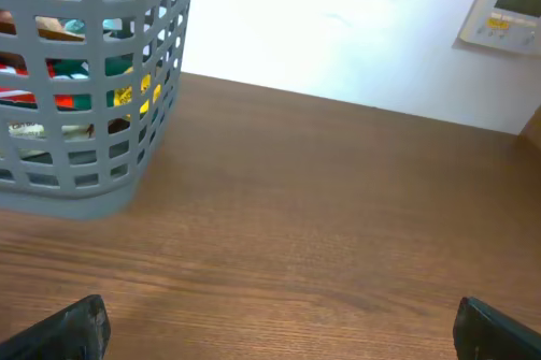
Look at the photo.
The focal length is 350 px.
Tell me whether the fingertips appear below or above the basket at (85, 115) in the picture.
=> In the picture, the fingertips are below the basket at (85, 115).
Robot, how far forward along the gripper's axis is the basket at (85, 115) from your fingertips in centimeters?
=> That'd be 15.4 centimeters.
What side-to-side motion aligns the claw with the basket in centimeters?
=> Something like 13.0 centimeters left.
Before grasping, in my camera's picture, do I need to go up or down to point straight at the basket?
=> Go up to aim at the basket.
